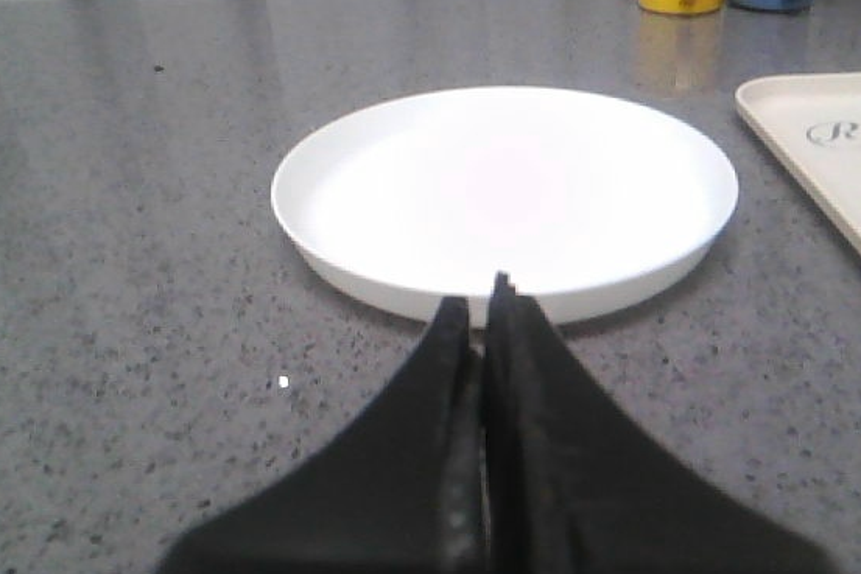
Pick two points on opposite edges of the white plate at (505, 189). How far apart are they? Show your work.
True size: about 16.5 cm
Opposite edges: (271, 207), (737, 207)
Apparent size = 737 - 271 = 466 px
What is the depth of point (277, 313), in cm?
25.6
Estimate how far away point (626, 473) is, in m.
0.07
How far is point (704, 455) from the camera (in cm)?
19.4
